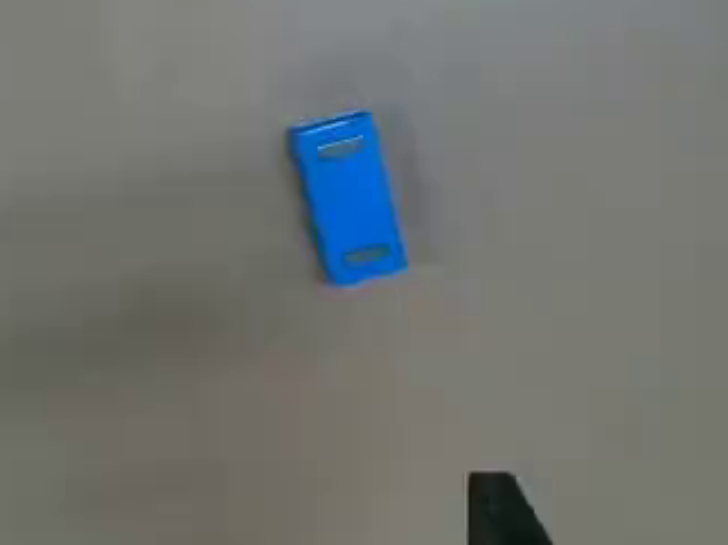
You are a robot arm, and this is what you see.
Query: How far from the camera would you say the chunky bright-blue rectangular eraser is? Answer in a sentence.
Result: The depth of the chunky bright-blue rectangular eraser is 56.4 cm.
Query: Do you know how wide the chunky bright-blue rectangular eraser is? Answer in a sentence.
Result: Edge to edge, the chunky bright-blue rectangular eraser spans 5.4 cm.
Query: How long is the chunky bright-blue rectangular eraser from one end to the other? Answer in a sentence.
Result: Along its longest axis, the chunky bright-blue rectangular eraser measures 10.8 cm.
